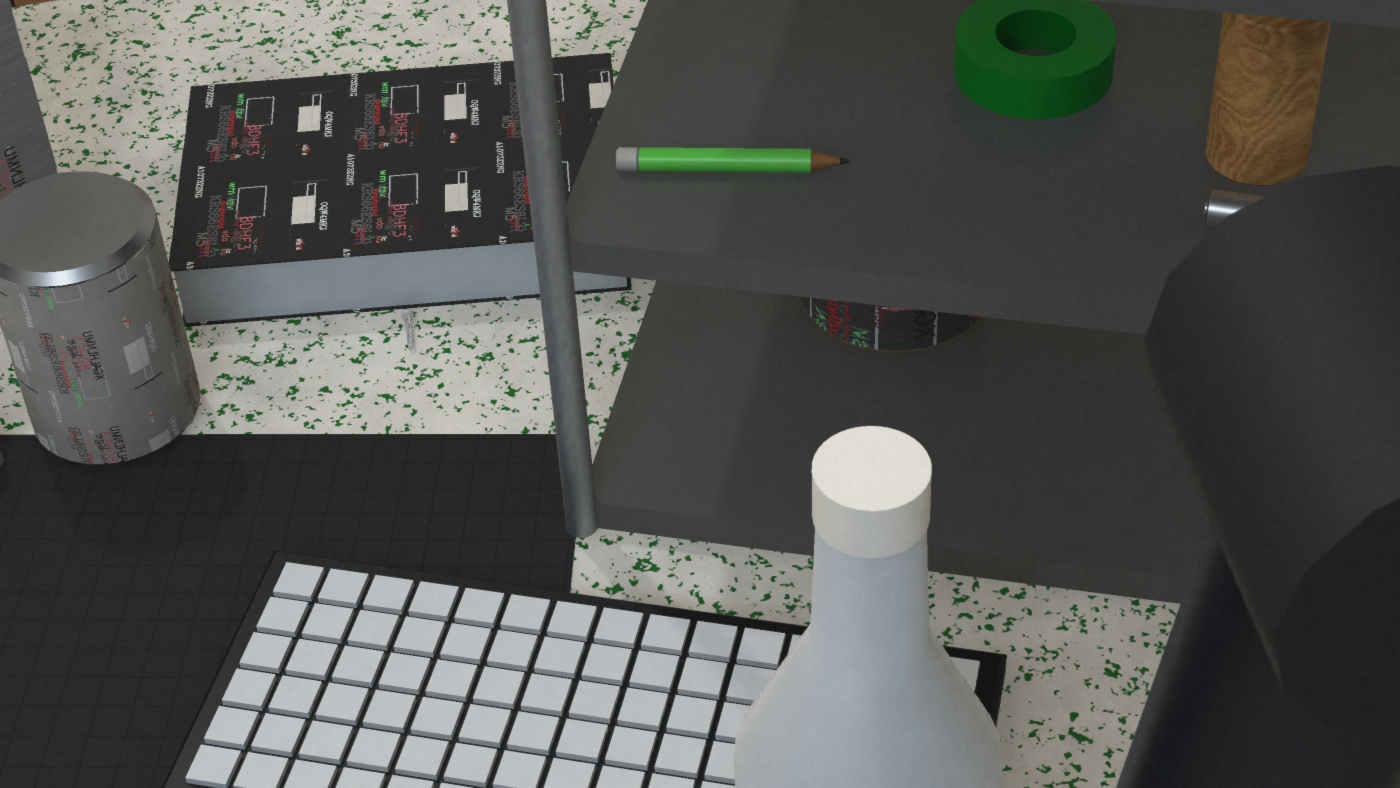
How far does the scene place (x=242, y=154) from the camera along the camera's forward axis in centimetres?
114.6

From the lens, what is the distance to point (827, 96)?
0.956m

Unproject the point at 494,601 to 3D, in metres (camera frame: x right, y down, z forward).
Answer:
(-0.082, 0.082, 0.952)

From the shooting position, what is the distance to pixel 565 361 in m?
0.931

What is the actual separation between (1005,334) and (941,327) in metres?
0.034

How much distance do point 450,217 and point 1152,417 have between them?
0.332 metres

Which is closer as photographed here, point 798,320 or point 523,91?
point 523,91

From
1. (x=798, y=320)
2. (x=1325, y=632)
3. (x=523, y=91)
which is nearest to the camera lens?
(x=1325, y=632)

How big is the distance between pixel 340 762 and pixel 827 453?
361 millimetres

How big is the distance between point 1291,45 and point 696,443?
0.302 m

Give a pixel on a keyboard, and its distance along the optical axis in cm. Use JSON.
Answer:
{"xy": [482, 686], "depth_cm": 92.1}

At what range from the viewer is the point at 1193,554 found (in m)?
0.959

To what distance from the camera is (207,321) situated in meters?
1.109

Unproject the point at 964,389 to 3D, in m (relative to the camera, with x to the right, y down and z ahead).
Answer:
(0.114, -0.002, 1.034)

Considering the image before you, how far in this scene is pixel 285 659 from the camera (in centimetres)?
93.8

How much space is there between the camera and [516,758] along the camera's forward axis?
895 mm

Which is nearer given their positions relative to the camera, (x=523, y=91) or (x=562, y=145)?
(x=523, y=91)

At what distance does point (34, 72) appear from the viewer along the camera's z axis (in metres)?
1.262
